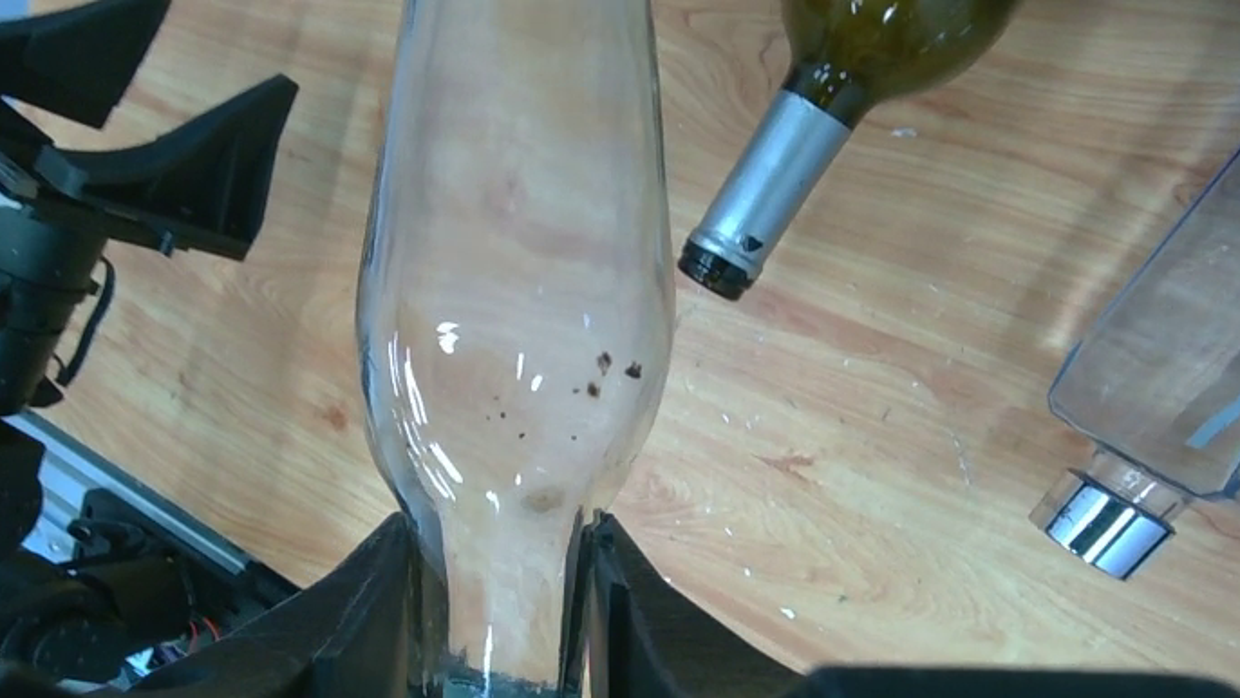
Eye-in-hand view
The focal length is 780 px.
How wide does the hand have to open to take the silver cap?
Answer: approx. 0.022 meters
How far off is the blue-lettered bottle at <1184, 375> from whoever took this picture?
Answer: approx. 0.232 meters
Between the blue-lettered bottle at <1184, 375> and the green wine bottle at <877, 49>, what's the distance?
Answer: approx. 0.135 meters
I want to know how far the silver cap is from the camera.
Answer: approx. 0.247 meters
